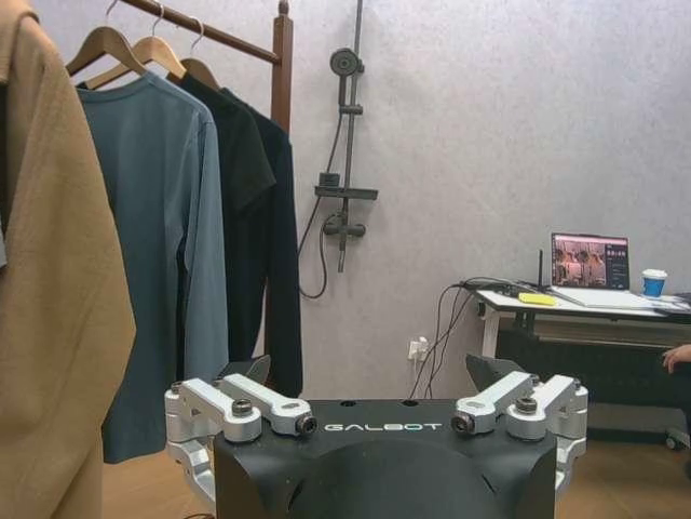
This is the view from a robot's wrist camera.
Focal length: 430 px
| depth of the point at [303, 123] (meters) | 1.9 |
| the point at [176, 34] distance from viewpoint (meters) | 1.8 |
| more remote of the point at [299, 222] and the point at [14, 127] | point at [299, 222] |
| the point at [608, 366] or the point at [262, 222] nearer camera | point at [262, 222] |
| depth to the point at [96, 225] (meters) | 0.5 |
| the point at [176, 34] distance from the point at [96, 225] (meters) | 1.6 |
